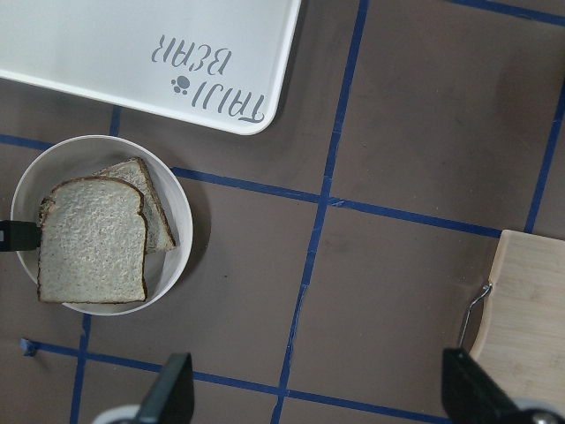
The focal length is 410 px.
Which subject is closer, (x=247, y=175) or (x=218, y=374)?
(x=247, y=175)

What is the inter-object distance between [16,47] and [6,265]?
0.250 metres

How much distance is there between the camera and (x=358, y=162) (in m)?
0.460

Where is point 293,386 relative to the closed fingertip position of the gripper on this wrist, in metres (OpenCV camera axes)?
(-0.004, 0.156, 0.337)

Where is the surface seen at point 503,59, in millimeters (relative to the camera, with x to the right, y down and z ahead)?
(236, -163, 444)

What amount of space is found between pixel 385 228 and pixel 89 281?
12.98 inches

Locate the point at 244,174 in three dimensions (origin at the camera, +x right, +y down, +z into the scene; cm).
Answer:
(-4.9, -4.0, 46.3)

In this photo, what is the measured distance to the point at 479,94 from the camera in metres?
0.449

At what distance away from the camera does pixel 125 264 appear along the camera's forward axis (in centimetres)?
44.1

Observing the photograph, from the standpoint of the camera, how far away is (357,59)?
0.445m

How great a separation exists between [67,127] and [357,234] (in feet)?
1.152

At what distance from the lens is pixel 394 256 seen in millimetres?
474

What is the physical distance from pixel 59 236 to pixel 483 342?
477mm

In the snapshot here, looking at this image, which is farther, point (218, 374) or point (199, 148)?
point (218, 374)

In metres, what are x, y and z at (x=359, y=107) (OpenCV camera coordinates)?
(0.080, -0.113, 0.452)

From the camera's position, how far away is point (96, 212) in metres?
0.428

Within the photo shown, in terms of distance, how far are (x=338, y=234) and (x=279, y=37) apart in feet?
0.746

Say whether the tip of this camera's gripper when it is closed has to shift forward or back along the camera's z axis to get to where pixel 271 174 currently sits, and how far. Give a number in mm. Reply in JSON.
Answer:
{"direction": "forward", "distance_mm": 303}

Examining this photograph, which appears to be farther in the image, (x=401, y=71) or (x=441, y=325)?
(x=441, y=325)

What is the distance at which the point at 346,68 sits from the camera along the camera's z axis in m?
0.447

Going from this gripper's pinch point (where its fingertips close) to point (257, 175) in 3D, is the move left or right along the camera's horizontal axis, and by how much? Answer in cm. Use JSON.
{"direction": "left", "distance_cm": 4.5}

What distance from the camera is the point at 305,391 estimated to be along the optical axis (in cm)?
49.8

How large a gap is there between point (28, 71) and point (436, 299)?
20.82 inches

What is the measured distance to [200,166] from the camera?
1.519ft

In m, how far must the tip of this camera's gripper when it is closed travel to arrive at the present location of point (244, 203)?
0.321
